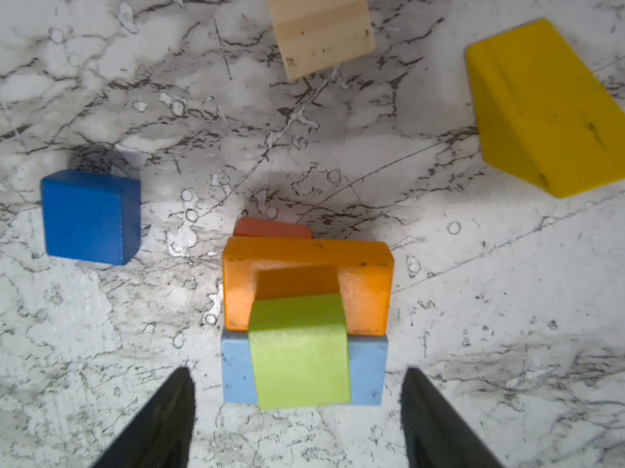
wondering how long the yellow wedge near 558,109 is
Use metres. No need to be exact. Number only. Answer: 0.06
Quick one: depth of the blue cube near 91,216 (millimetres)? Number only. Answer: 127
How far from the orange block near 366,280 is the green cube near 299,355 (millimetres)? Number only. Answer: 31
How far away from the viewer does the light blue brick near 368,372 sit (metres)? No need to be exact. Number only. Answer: 0.13
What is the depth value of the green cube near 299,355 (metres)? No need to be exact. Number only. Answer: 0.11
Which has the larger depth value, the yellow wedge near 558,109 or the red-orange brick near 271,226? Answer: red-orange brick
